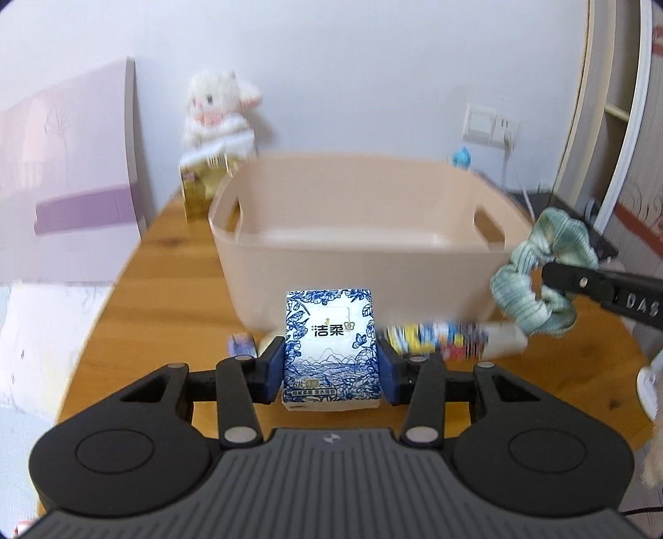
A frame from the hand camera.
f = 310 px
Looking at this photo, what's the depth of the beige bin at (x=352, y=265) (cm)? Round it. 22 cm
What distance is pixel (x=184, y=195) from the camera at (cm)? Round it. 43 cm
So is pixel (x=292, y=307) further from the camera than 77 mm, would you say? yes
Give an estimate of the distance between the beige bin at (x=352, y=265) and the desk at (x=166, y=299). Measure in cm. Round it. 23 cm
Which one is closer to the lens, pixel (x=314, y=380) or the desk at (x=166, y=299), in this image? pixel (x=314, y=380)
